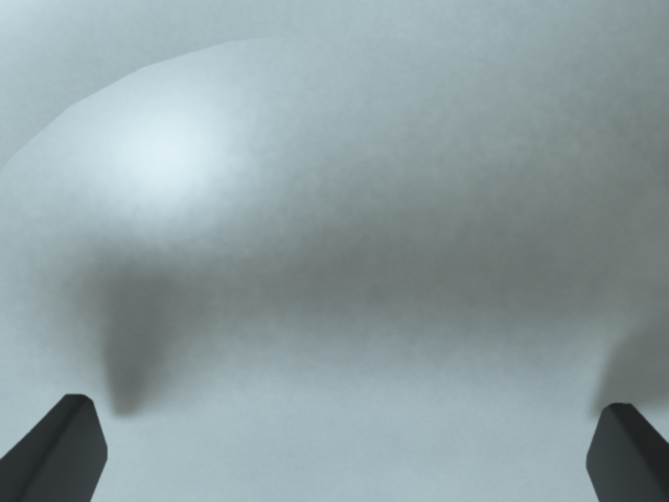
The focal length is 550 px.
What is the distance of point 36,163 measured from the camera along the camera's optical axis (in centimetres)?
8.0

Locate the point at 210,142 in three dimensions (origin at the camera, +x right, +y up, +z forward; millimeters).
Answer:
(-18, 16, 78)

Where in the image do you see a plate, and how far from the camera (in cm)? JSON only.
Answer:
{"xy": [336, 241], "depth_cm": 8.6}

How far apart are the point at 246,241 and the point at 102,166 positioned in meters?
0.024

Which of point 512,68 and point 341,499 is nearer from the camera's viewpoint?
point 512,68

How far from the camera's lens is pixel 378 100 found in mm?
75

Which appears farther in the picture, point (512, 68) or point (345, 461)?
point (345, 461)

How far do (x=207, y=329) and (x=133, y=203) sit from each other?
0.083 feet

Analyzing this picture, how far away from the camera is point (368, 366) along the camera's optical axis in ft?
0.321

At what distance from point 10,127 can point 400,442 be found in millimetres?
86

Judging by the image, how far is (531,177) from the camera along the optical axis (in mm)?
80

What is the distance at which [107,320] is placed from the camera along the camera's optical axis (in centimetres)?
9.4

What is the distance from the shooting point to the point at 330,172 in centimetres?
8.0

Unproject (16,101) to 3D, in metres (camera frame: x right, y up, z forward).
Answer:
(-0.043, 0.020, 0.074)

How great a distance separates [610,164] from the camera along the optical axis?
7.9cm

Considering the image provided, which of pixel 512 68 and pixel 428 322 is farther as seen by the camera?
pixel 428 322

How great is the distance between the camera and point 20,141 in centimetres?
7.8

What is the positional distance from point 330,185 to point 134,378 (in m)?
0.052
